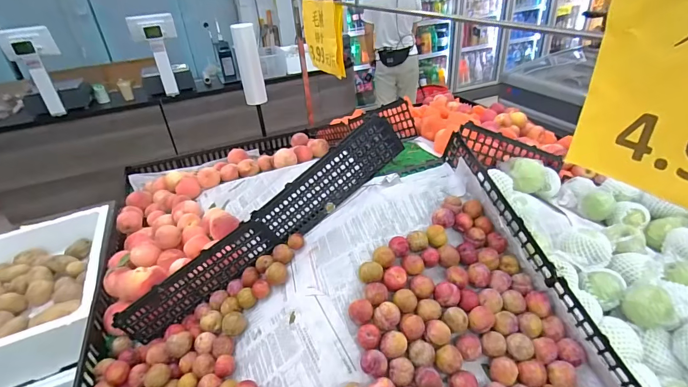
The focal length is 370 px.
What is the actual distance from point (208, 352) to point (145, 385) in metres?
0.119

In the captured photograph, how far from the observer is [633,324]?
2.210 feet

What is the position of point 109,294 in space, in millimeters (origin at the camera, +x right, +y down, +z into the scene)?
(-574, 247, 890)

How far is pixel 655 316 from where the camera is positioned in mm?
643

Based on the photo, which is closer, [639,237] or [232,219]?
[639,237]

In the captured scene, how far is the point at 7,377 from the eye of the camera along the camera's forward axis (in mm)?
946

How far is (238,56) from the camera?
156.2 cm

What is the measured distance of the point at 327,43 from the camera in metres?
1.162

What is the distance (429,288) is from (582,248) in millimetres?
335

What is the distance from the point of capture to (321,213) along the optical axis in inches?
33.90

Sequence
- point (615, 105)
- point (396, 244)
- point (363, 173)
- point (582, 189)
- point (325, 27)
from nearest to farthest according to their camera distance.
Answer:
1. point (615, 105)
2. point (396, 244)
3. point (363, 173)
4. point (582, 189)
5. point (325, 27)

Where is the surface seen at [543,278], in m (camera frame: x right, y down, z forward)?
(0.373, 0.160, 0.689)

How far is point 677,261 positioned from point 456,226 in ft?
1.426

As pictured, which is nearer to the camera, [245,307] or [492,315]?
[492,315]

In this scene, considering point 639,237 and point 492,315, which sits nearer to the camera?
point 492,315

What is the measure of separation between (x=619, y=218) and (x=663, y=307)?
332 millimetres

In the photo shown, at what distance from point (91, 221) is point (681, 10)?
182.5 centimetres

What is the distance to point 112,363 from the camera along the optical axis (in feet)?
2.361

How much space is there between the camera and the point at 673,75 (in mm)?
341

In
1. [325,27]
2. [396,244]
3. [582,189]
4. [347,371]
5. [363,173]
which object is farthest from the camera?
[325,27]

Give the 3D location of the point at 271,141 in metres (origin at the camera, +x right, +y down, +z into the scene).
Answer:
(-0.327, -0.237, 1.655)

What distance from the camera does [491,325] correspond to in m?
0.649

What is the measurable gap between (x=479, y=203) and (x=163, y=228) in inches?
31.32
